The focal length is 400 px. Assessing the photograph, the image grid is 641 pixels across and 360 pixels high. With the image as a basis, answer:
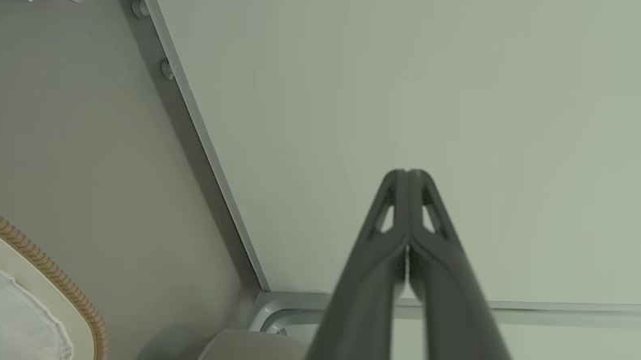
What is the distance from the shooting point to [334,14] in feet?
1.827

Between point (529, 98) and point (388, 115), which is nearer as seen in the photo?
point (529, 98)

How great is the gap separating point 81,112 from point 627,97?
2.538ft

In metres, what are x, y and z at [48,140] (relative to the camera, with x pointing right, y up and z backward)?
(-0.344, 0.052, -0.563)

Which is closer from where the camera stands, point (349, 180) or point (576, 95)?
point (576, 95)

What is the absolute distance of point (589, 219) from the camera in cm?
61.6

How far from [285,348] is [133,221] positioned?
33.3cm

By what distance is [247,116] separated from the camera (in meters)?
0.695

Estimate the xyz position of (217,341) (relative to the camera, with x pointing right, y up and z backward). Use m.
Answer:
(-0.179, -0.288, -0.756)

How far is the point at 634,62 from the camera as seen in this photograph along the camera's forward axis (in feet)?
1.495

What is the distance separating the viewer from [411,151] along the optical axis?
0.650 metres

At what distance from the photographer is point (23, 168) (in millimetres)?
533

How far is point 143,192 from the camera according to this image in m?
0.716

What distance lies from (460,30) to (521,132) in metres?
0.189

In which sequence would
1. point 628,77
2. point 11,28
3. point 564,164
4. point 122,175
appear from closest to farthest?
point 628,77, point 11,28, point 564,164, point 122,175

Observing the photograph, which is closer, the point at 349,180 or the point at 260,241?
the point at 349,180

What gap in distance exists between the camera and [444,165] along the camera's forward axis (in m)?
0.649

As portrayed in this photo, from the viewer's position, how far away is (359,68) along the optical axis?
59.1cm

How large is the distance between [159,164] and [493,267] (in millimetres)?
659

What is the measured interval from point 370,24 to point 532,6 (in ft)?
0.727

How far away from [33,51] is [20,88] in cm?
5.2

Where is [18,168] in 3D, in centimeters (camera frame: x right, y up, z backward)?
(-35.4, 1.4, -52.6)

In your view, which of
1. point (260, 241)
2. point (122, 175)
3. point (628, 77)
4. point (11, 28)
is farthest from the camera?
point (260, 241)
